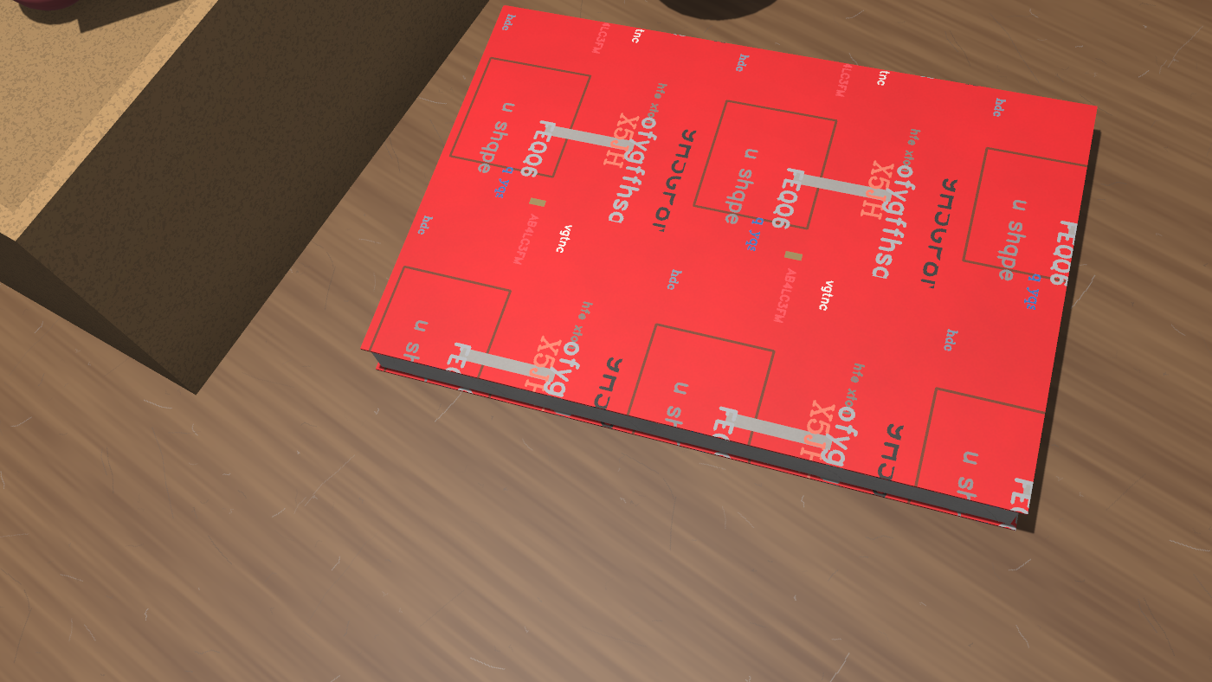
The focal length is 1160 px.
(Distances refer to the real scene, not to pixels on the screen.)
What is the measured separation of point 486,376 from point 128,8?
0.264m

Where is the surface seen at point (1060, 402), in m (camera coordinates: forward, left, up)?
(0.403, -0.157, -0.021)

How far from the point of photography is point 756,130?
17.33 inches

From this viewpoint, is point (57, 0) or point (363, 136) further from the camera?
point (57, 0)

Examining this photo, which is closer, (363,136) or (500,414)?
(500,414)

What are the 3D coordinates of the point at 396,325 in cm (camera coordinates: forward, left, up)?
(42.3, 7.6, 0.6)

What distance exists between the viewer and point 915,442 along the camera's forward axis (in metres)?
0.383

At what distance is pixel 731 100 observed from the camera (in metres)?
0.447

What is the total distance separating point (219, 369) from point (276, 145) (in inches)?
3.56

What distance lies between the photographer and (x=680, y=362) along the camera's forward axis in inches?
15.92

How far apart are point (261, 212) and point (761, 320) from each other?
0.188m

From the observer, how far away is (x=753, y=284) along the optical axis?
41.4 centimetres

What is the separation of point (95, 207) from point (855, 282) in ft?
0.822

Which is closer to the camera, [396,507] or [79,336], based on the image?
[396,507]

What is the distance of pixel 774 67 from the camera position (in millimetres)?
451

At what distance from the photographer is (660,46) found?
461mm

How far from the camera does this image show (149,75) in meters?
0.355

